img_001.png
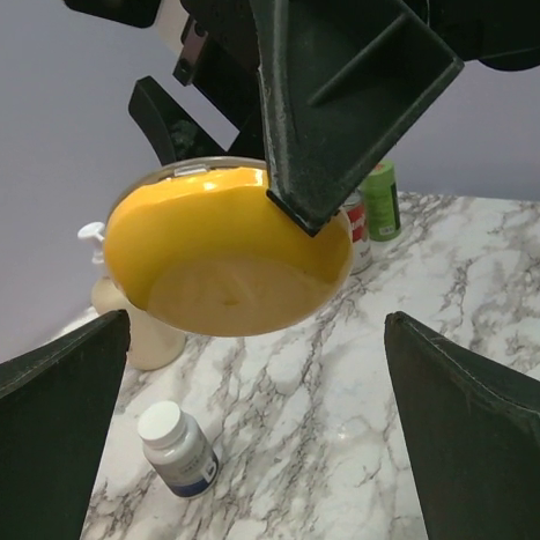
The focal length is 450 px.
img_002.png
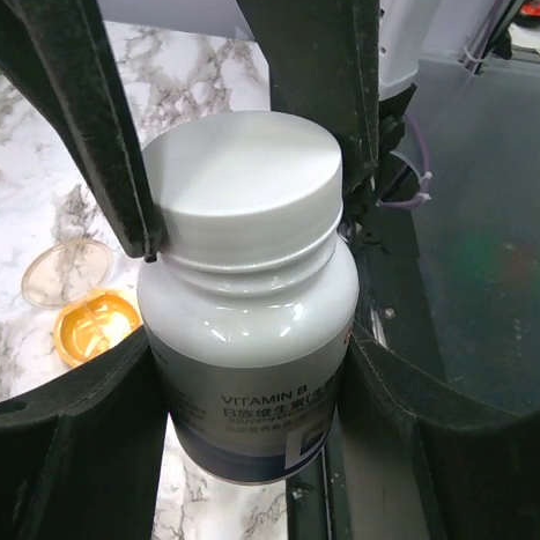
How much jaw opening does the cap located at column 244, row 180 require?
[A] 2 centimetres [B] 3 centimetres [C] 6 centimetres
B
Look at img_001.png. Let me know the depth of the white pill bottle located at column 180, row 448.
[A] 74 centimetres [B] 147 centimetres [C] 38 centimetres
C
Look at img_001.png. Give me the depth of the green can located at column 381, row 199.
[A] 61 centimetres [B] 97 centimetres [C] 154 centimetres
A
